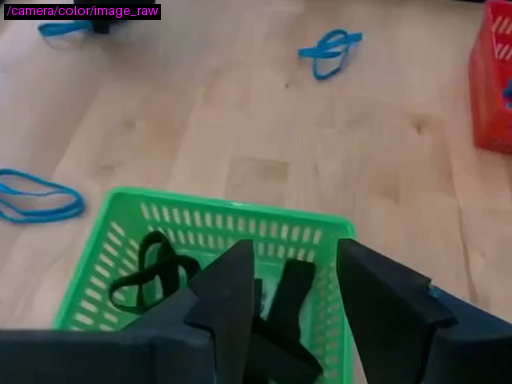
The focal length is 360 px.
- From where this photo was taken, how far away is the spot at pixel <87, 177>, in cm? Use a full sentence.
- In this image, the depth of the spot at pixel <87, 177> is roughly 29 cm.
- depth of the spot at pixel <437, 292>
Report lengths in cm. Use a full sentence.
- Along the camera's viewing axis, the spot at pixel <437, 292> is 7 cm out.
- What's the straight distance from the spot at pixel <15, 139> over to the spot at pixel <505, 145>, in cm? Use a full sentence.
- The spot at pixel <505, 145> lies at a distance from the spot at pixel <15, 139> of about 42 cm.
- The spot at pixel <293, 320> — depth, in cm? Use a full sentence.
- The spot at pixel <293, 320> has a depth from the camera of 22 cm.
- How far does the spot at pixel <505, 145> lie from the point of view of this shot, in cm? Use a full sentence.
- The distance from the camera to the spot at pixel <505, 145> comes out to 30 cm.
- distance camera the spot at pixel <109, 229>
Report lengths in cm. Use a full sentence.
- The picture puts the spot at pixel <109, 229> at a depth of 22 cm.
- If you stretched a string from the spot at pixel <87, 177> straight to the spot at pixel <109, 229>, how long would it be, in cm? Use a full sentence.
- The spot at pixel <87, 177> and the spot at pixel <109, 229> are 10 cm apart.
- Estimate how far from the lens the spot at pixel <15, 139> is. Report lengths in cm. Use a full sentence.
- From the look of it, the spot at pixel <15, 139> is 31 cm from the camera.
